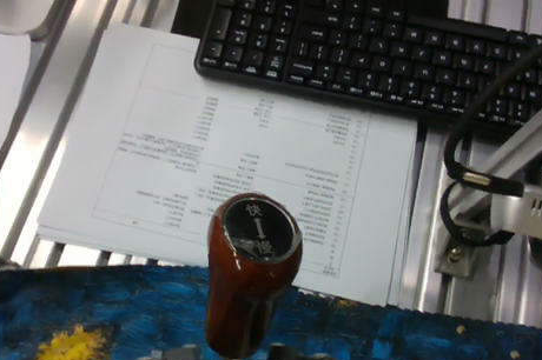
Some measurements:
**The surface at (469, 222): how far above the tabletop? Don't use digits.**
four centimetres

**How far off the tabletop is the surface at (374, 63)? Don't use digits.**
two centimetres

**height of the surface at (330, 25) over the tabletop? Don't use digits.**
two centimetres

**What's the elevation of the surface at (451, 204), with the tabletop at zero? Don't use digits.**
three centimetres

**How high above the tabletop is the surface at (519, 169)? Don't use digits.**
fourteen centimetres

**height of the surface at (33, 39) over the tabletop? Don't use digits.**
zero centimetres

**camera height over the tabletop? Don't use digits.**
forty-three centimetres

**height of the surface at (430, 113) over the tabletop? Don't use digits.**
two centimetres

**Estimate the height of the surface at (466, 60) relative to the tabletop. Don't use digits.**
two centimetres

